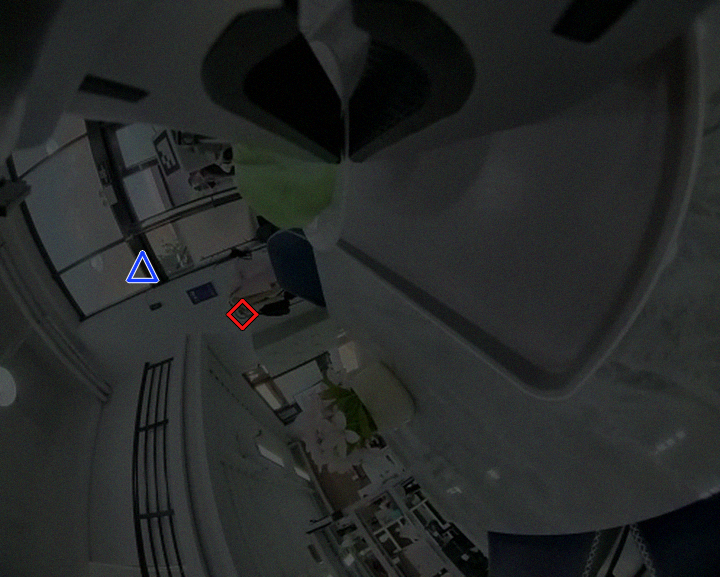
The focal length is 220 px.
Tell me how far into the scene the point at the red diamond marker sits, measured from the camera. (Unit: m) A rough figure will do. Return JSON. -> {"result_m": 3.2}
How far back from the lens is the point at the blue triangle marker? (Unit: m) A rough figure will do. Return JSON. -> {"result_m": 2.4}
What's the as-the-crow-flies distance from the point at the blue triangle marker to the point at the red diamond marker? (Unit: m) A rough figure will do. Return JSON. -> {"result_m": 1.8}
